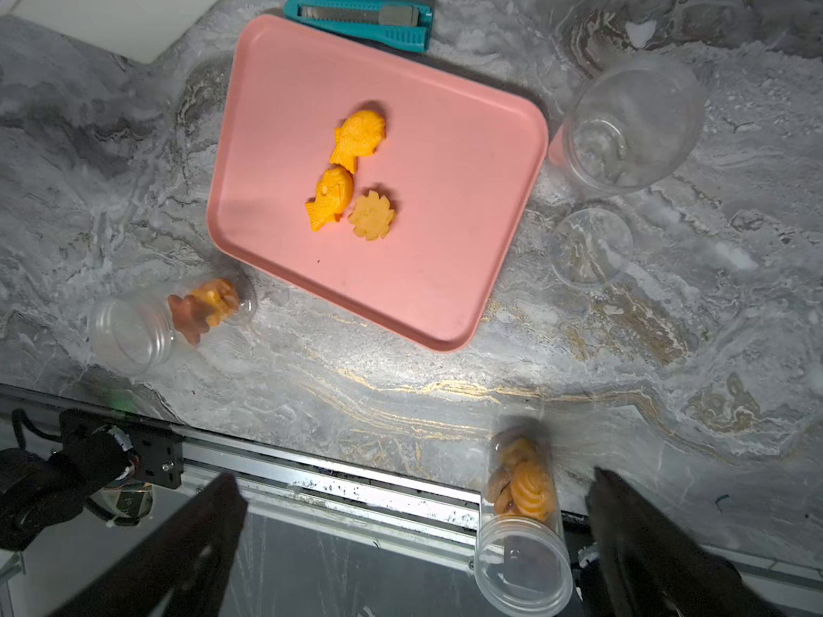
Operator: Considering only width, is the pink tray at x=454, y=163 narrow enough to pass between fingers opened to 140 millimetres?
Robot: No.
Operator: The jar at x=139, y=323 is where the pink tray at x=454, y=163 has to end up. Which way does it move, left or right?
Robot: Left.
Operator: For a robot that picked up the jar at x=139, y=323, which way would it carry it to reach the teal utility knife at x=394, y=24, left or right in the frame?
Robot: Right.
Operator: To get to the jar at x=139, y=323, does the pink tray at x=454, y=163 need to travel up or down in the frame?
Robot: Down.
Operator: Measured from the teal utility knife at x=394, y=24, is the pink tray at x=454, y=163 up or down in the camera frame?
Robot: Down.
